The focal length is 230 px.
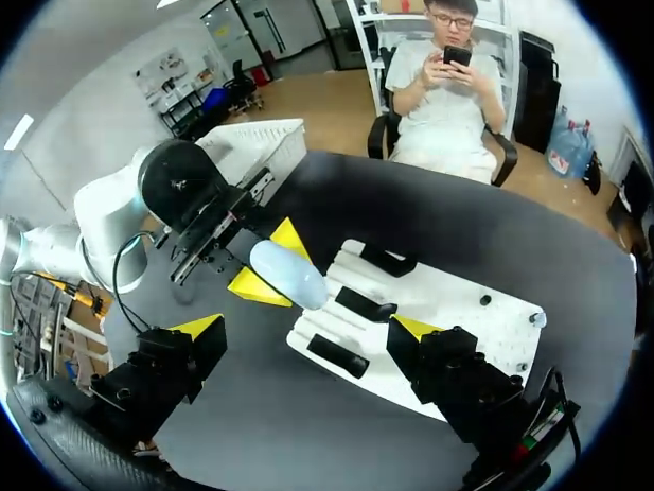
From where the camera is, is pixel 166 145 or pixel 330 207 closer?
pixel 166 145

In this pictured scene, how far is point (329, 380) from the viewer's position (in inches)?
8.59

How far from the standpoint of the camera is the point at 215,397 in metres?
0.228

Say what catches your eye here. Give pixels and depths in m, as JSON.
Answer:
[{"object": "case", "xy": [286, 274], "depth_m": 0.121}]

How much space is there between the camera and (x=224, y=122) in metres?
2.309

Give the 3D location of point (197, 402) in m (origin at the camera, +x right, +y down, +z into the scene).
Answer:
(-0.183, 0.231, 0.226)

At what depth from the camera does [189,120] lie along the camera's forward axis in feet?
9.011

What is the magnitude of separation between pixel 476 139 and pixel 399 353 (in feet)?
2.763

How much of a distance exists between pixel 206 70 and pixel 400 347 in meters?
4.795

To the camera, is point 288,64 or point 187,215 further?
point 288,64

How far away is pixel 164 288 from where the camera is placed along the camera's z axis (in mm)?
352

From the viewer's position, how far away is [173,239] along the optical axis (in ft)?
1.384

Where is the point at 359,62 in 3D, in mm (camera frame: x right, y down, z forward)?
(579, -2926, 2680)

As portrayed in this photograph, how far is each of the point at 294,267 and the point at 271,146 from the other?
301mm

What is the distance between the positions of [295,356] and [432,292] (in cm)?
17.7

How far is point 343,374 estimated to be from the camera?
215 mm

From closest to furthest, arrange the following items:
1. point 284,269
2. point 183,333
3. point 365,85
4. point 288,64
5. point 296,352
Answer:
point 183,333 → point 284,269 → point 296,352 → point 365,85 → point 288,64

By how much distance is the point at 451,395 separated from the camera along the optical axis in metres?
0.052
